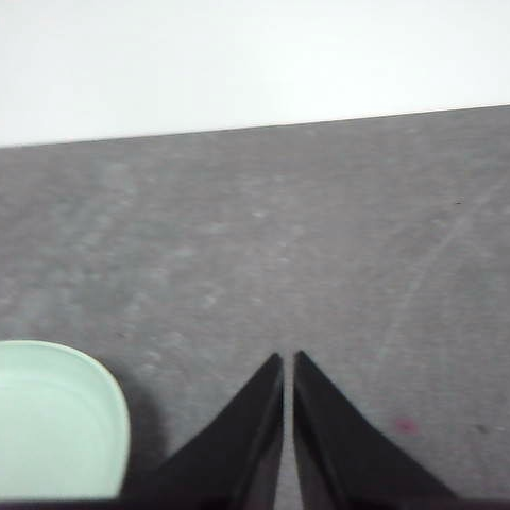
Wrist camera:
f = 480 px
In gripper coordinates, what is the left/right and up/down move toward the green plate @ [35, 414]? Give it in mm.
left by 144 mm, down by 114 mm
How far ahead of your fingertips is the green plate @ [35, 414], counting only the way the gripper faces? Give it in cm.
12.0 cm
